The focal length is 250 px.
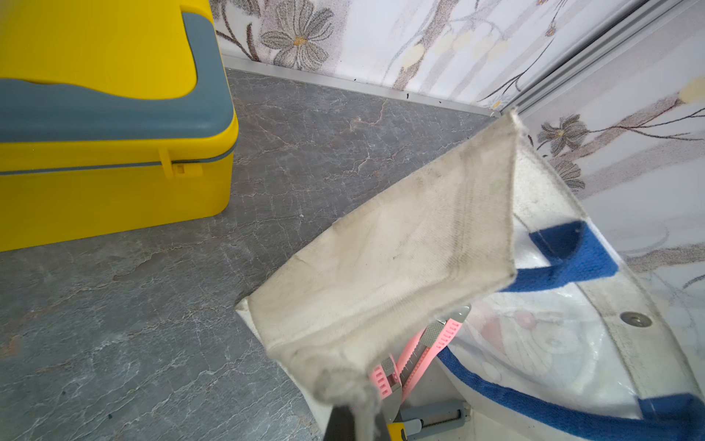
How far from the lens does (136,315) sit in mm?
205

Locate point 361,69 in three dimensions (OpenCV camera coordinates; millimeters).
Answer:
(7, -234, 413)

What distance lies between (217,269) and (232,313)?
4.2cm

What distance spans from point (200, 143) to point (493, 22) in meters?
0.515

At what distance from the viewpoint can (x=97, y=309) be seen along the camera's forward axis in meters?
0.195

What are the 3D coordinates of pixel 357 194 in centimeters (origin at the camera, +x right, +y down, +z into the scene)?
(0.0, -3.0, 34.3)

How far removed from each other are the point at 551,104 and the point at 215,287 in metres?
0.791

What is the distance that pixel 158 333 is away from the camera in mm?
209

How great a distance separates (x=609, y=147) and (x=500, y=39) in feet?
1.103

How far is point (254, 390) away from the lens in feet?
0.768

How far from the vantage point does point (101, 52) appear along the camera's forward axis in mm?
128

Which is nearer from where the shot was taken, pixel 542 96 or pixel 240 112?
pixel 240 112

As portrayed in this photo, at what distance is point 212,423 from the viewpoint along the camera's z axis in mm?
215

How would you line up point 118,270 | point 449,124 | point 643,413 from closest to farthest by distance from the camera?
point 643,413 < point 118,270 < point 449,124

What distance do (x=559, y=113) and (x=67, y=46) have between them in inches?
31.90

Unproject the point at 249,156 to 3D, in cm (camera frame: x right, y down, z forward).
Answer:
(-12.2, -6.5, 27.8)

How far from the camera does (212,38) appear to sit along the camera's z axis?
0.511 ft

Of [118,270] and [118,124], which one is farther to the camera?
[118,270]

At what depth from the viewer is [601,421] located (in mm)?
176

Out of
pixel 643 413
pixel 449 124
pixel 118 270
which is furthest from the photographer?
pixel 449 124

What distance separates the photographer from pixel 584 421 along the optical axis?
0.180m

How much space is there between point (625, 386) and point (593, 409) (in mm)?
25

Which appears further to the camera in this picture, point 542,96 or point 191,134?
point 542,96
